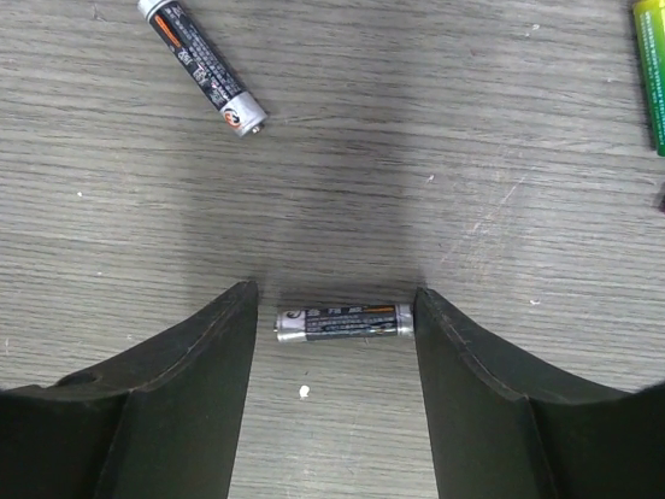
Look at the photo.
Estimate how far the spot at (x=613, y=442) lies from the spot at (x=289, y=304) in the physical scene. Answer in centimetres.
11.4
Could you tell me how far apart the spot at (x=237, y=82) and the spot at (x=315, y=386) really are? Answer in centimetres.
10.0
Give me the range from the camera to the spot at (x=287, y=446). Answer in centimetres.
17.0
